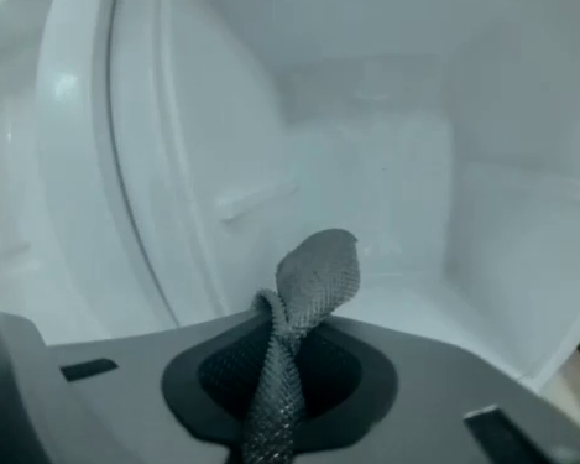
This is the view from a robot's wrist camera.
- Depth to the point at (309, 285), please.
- Measured from the camera, the point at (309, 285) is 9.6cm away.
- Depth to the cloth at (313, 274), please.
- Measured from the camera, the cloth at (313, 274) is 9.8cm away.
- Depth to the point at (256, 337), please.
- Measured from the camera, the point at (256, 337) is 7.9cm away.
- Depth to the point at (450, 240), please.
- Measured from the camera, the point at (450, 240) is 19.4cm away.
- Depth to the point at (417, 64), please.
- Measured from the camera, the point at (417, 64) is 13.4cm away.
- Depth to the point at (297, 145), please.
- Measured from the camera, the point at (297, 145) is 19.8cm away.
